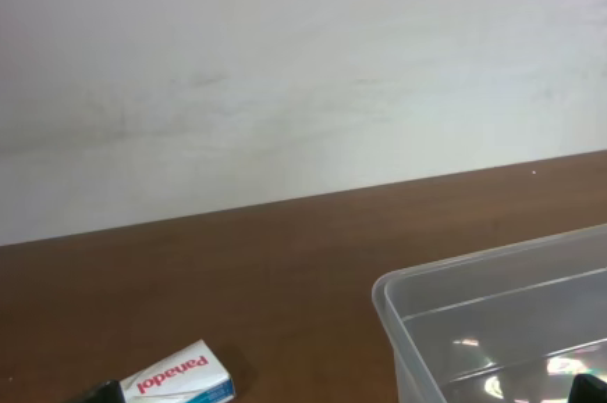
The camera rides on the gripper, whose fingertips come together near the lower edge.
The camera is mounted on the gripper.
(1) How far does the container at (595, 300) sit to either side of the jaws? A rough figure will do. Tell me briefly.
Solution: 0.17 m right.
(2) Going 0.08 m along the direction the fingers point: short of the container at (595, 300) still?
Solution: yep
